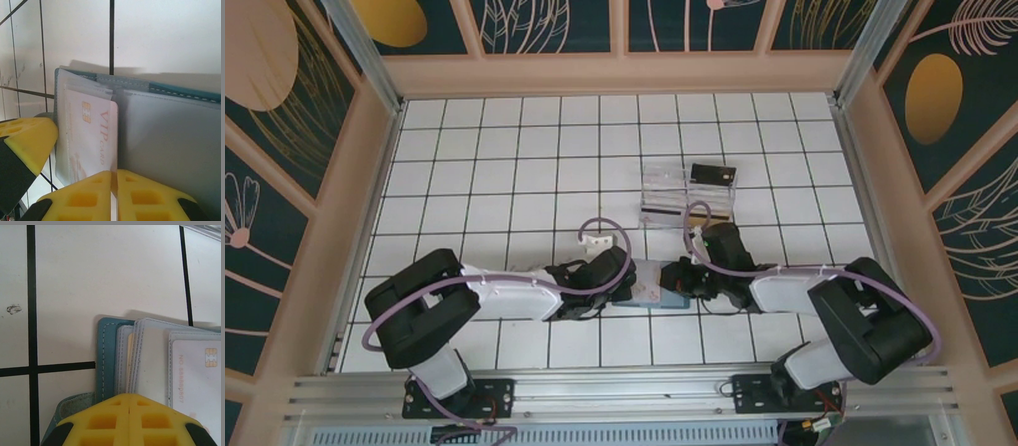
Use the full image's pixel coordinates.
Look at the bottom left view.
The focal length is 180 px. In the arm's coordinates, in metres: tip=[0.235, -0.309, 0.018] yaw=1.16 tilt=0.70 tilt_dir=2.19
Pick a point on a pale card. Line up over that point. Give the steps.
Pale card: pixel (208, 377)
Going straight down, the gripper lands at: (121, 398)
Gap right in the image ≈ 0.050 m
Gap up in the image ≈ 0.011 m
Image right, in the arm's axes = (cos(yaw), sin(yaw)) = (cos(1.16), sin(1.16)) = (0.399, 0.917)
Image up, in the arm's axes = (-sin(yaw), cos(yaw)) = (-0.917, 0.399)
Move = gap right × image right + gap up × image up = 0.050 × (0.399, 0.917) + 0.011 × (-0.917, 0.399) = (0.010, 0.050) m
Target = tip + move = (0.235, -0.309) + (0.010, 0.050) = (0.245, -0.259) m
Distance to move = √(0.010² + 0.050²) = 0.051 m
Lined up before moving (within 0.02 m)? 0.051 ≥ 0.02, so no
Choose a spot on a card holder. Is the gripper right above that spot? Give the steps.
Card holder: pixel (101, 358)
Going straight down, the gripper lands at: (121, 398)
Gap right in the image ≈ -0.013 m
Gap up in the image ≈ 0.023 m
Image right, in the arm's axes = (cos(yaw), sin(yaw)) = (cos(1.16), sin(1.16)) = (0.399, 0.917)
Image up, in the arm's axes = (-sin(yaw), cos(yaw)) = (-0.917, 0.399)
Move = gap right × image right + gap up × image up = -0.013 × (0.399, 0.917) + 0.023 × (-0.917, 0.399) = (-0.026, -0.003) m
Target = tip + move = (0.235, -0.309) + (-0.026, -0.003) = (0.209, -0.312) m
Distance to move = √((-0.026)² + (-0.003)²) = 0.026 m
Lined up (within 0.02 m)? 0.026 ≥ 0.02, so no
